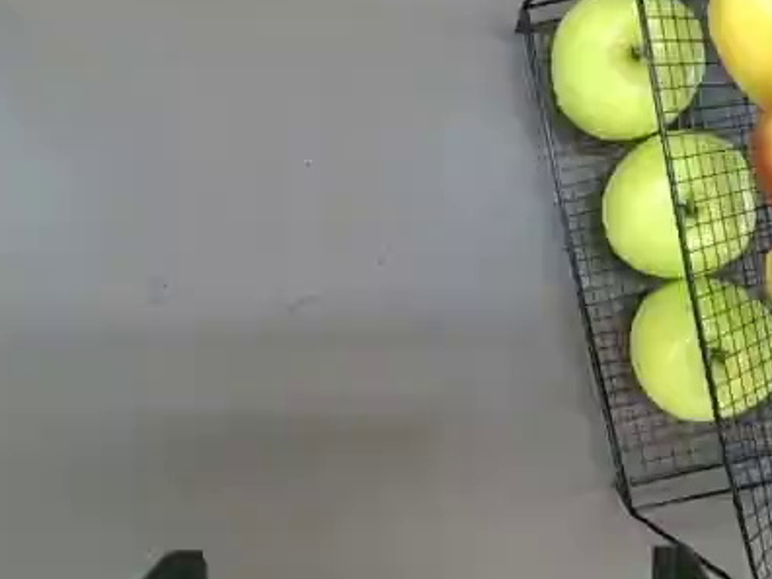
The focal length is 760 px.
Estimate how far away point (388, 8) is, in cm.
61.7
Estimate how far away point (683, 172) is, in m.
0.534
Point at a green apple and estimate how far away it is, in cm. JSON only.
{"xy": [712, 172], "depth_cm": 53.5}
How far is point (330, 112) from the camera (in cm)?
62.2
